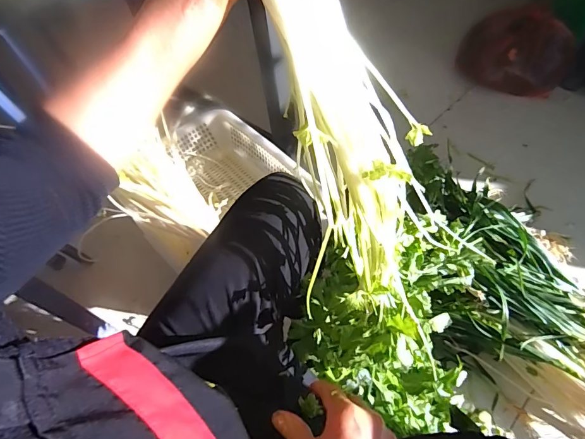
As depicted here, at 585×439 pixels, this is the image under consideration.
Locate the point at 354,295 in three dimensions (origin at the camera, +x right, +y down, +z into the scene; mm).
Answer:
(66, 80, 410)

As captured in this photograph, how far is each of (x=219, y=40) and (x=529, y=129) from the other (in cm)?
97.8

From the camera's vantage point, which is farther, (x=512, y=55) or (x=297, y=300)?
(x=512, y=55)

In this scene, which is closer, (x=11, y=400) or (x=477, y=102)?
(x=11, y=400)

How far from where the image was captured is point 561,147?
3.633ft

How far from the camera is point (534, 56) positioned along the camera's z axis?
45.07 inches

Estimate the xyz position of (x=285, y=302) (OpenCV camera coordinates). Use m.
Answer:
(-0.011, 0.133, 0.628)

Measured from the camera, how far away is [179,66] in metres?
0.370

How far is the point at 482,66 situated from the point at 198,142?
960 millimetres

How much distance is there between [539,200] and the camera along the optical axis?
1030 millimetres

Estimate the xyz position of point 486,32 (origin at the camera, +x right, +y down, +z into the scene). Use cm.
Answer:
(63.0, -60.6, 119.3)

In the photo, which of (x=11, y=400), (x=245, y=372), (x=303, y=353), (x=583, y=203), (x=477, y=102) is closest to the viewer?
(x=11, y=400)

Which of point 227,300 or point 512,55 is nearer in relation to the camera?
point 227,300

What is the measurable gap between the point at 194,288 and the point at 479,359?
64.3cm

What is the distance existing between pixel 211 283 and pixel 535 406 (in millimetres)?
696

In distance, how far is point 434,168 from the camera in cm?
88.0

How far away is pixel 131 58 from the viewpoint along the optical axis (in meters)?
0.348

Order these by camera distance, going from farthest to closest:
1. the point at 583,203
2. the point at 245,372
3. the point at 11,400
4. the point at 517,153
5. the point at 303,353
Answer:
the point at 517,153 → the point at 583,203 → the point at 303,353 → the point at 245,372 → the point at 11,400

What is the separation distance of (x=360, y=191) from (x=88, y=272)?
0.946 metres

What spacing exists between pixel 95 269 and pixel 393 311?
90.3 cm

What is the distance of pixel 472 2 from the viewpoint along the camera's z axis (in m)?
1.771

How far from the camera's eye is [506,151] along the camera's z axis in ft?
3.759

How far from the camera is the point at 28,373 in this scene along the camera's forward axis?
21.6cm
